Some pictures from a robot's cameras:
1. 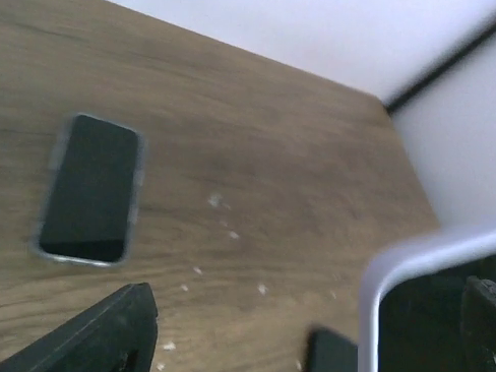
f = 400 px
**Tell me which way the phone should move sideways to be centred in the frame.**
right

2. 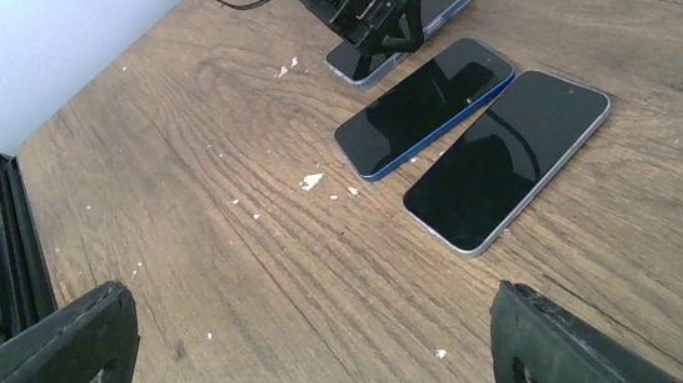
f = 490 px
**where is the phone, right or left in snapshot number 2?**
right

